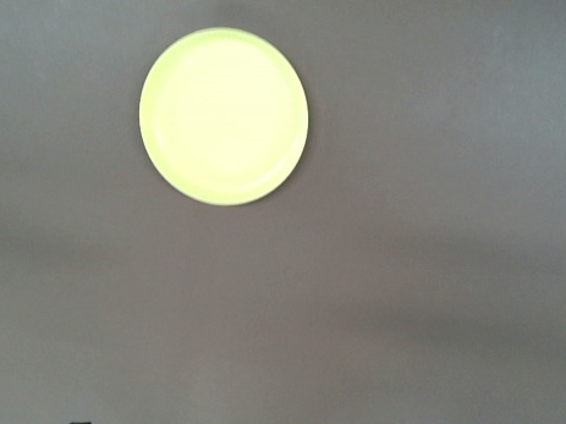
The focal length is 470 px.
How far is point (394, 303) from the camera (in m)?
0.60
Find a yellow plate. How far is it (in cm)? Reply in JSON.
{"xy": [224, 104], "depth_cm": 52.7}
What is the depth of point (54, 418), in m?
0.68
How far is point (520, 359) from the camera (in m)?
0.62
